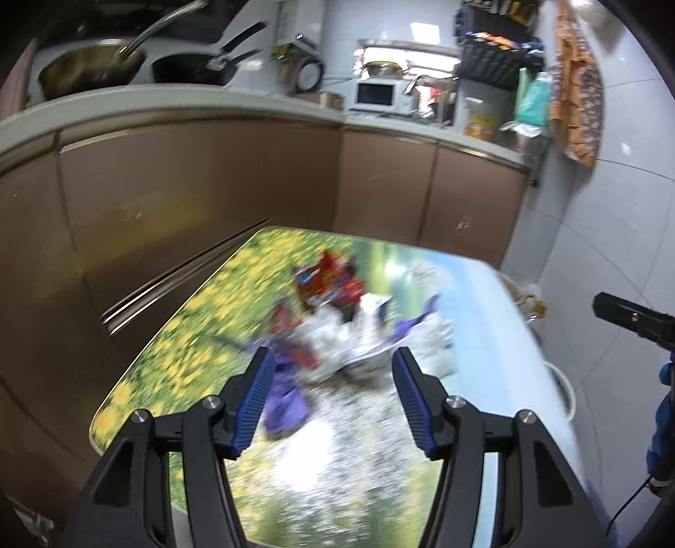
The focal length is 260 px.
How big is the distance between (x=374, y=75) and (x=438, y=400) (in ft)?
6.327

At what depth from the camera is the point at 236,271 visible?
1.481 feet

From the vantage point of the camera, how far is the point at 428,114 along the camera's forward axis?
128.4 cm

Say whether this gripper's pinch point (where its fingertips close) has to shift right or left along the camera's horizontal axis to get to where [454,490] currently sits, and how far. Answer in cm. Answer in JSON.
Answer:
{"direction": "right", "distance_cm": 2.9}

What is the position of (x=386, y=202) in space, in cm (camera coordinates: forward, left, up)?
(120.3, -25.6, 39.8)

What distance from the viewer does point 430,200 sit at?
111.5cm

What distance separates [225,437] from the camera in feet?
0.206

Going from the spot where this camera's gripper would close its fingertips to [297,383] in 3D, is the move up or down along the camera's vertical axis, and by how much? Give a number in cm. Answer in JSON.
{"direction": "down", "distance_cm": 6.5}

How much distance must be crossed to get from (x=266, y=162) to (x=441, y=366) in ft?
2.223

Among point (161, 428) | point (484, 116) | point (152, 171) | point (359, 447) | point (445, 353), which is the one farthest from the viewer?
point (484, 116)

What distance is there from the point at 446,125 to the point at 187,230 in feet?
5.296

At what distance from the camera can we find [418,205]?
3.768 feet

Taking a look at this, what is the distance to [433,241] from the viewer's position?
3.959 ft

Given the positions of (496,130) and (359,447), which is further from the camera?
(496,130)

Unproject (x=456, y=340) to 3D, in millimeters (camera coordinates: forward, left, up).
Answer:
(344, -179, -84)

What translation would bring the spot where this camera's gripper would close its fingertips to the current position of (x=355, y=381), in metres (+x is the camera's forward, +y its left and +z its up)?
(0.147, -0.025, -0.076)

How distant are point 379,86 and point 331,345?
175.3cm

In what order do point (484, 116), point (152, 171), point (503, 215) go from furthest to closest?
point (484, 116) > point (503, 215) > point (152, 171)

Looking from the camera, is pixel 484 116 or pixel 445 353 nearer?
pixel 445 353

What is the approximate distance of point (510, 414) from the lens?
9.12 inches

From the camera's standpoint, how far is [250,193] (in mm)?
658

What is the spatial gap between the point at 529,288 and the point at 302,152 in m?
1.075

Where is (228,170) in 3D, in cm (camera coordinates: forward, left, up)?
(54.4, 25.6, 27.4)

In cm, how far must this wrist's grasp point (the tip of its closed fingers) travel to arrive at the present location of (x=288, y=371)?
13.0

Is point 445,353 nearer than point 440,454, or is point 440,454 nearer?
point 440,454

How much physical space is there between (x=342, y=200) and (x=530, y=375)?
1176mm

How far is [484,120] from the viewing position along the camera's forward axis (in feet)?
3.763
